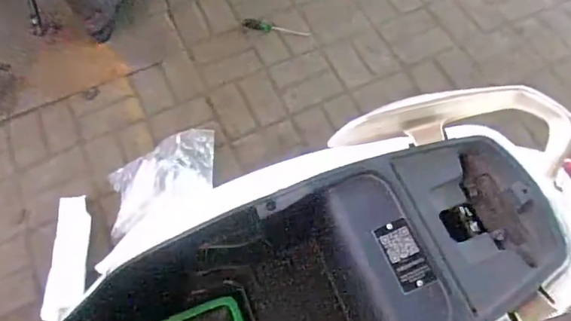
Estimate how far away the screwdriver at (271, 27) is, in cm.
178.0
